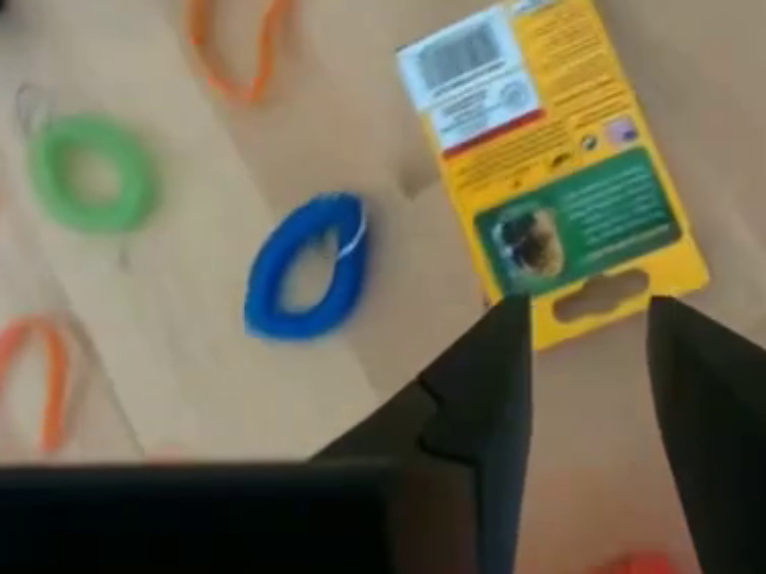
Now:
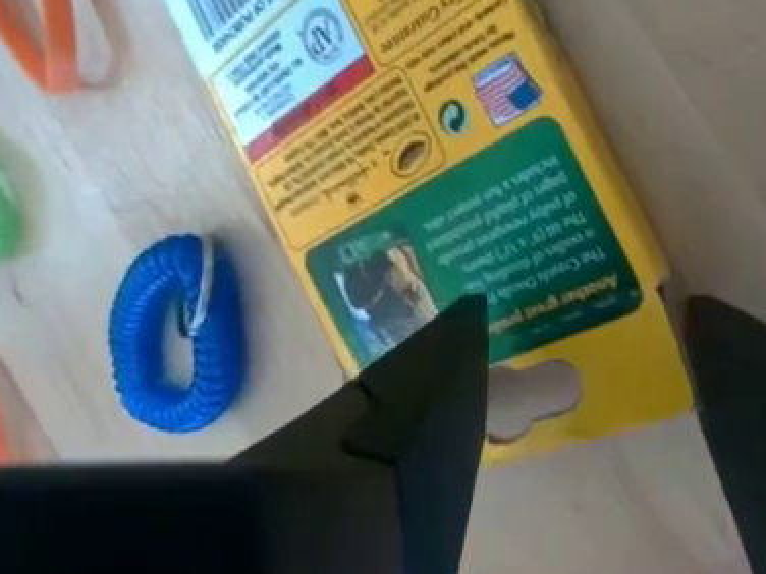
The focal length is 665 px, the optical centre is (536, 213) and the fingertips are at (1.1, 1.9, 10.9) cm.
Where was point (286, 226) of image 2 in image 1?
[463, 197]
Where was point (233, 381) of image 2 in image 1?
[345, 303]
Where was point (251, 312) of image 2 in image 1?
[375, 248]
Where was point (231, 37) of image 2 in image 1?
[449, 89]
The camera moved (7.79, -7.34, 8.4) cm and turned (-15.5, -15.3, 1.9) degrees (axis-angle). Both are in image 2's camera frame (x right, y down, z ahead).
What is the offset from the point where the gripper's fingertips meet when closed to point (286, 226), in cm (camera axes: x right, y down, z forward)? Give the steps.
Match in image 1: (463, 197)
Lens distortion: small
Without the rotation = (463, 197) rotated by (15.5, 15.3, -1.9) degrees = (640, 9)
Parallax in x = 640 - 286 = 354 px
Pixels from centre = 640 - 536 = 104 px
Depth = (focal length * move right - pixels from centre * move ahead) / parallax = (665 * 7.79 - 104 * 8.4) / 354 = (5180.35 - 873.6) / 354 = 4306.75 / 354 = 12.2 cm
Right of the camera = (x - centre x) * depth / focal length = (286 - 536) * 12.2 / 665 = -4.6 cm
Down from the camera = (y - centre y) * depth / focal length = (226 - 213) * 12.2 / 665 = 0.2 cm
Offset = (right, down, depth) - fingertips = (-4.6, 0.2, 12.2) - (1.1, 1.9, 10.9) = (-5.7, -1.7, 1.3) cm
Between the fingers? no
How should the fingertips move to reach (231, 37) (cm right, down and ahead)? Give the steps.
Match in image 1: (449, 89)
Lens distortion: small
Without the rotation = (449, 89) rotated by (15.5, 15.3, -1.9) degrees = (621, -113)
Parallax in x = 621 - 231 = 390 px
Pixels from centre = 621 - 536 = 85 px
Depth = (focal length * move right - pixels from centre * move ahead) / parallax = (665 * 7.79 - 85 * 8.4) / 390 = (5180.35 - 714) / 390 = 4466.35 / 390 = 11.5 cm
Right of the camera = (x - centre x) * depth / focal length = (231 - 536) * 11.5 / 665 = -5.3 cm
Down from the camera = (y - centre y) * depth / focal length = (37 - 213) * 11.5 / 665 = -3.0 cm
Offset = (right, down, depth) - fingertips = (-5.3, -3.0, 11.5) - (1.1, 1.9, 10.9) = (-6.4, -4.9, 0.6) cm
Between the fingers? no
